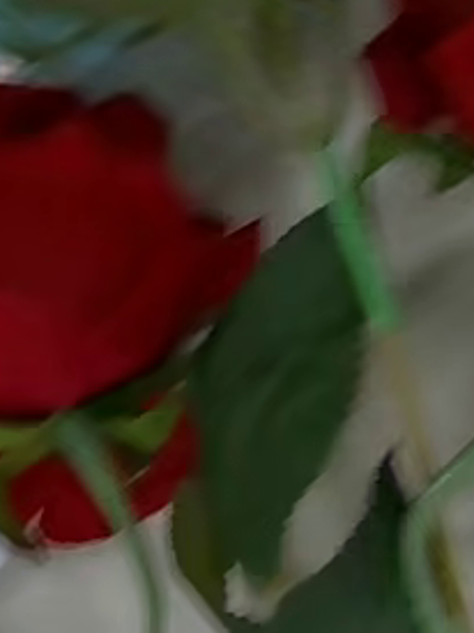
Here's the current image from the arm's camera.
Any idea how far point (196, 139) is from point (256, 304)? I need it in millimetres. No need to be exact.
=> 41
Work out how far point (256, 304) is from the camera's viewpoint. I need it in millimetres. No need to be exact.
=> 188
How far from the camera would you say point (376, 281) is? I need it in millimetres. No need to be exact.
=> 178
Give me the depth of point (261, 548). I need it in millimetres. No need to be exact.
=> 196
